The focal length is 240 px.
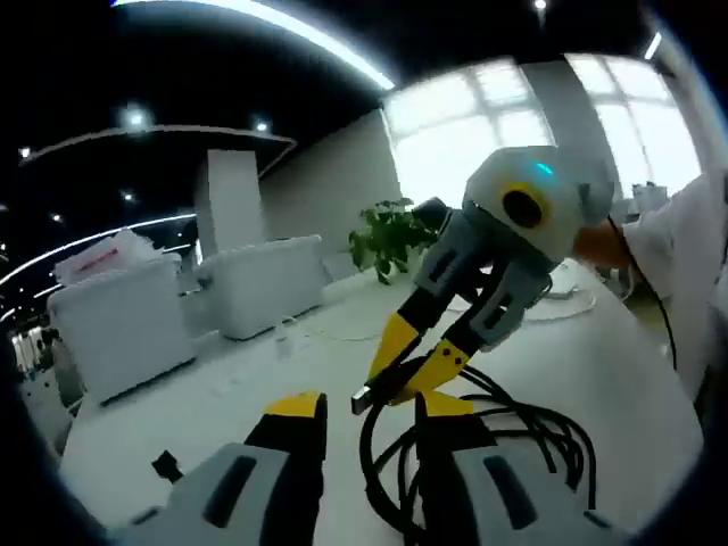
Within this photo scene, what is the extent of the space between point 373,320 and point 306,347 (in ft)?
0.54

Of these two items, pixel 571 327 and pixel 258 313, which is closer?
pixel 571 327

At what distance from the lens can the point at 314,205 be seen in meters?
3.36

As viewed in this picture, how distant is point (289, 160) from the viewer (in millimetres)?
3510

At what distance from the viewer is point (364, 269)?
93.0 cm

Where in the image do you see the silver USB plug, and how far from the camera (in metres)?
(364,398), 0.137 metres

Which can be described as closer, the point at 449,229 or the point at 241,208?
the point at 449,229

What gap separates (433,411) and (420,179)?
105.90 inches

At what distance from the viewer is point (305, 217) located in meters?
3.51

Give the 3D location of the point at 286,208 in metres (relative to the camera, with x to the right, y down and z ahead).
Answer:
(-1.442, -1.148, 3.729)

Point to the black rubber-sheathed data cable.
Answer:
(501, 432)

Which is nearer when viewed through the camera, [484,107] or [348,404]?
[348,404]

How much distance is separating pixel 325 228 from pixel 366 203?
30.38 inches

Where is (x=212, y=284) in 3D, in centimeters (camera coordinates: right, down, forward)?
(-44.5, 2.1, 56.1)

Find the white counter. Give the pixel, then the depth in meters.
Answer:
[226,388], 0.322 meters

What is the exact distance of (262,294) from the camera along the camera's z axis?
62.7cm

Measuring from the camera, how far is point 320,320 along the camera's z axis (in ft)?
2.10

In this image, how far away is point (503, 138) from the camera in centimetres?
185.6

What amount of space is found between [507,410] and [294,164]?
13.436ft

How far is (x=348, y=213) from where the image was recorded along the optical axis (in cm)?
304.8
